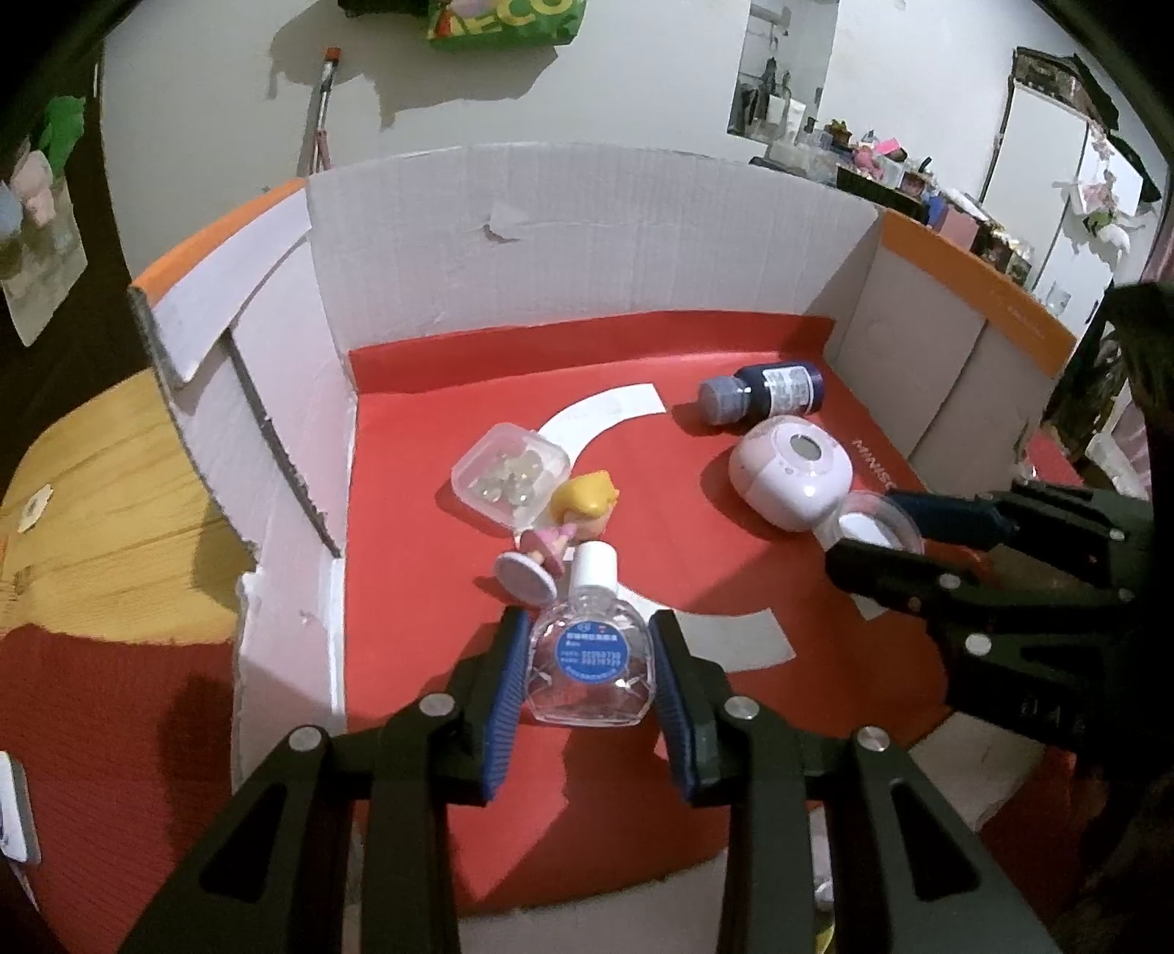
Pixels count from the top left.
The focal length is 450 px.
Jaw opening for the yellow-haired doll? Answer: ~2.2 cm
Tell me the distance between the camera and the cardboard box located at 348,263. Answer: ~13.6 cm
